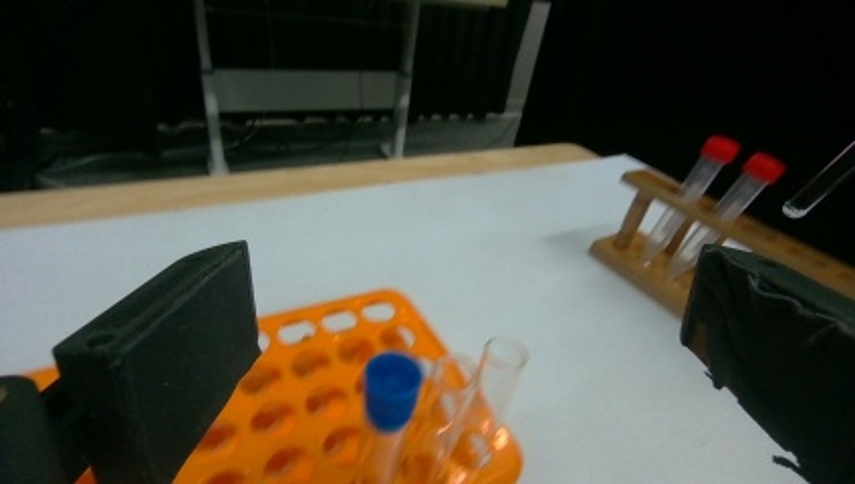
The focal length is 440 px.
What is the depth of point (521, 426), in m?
0.249
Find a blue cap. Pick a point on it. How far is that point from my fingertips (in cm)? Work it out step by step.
Where the fingertips would meet: pixel (464, 272), depth ≈ 11.4 cm
Blue cap: pixel (394, 372), depth ≈ 12.2 cm
Ahead = object depth − fingertip depth = 12.2 − 11.4 = 0.8 cm
Right of the fingertips ≈ -1.9 cm
Down from the fingertips ≈ 2.9 cm
Distance = √(ahead² + right² + down²) = √(0.8² + (-1.9)² + 2.9²) = 3.6 cm
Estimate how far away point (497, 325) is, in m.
0.315
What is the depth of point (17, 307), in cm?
26.4
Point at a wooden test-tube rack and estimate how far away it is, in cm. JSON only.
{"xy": [618, 247], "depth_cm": 39.9}
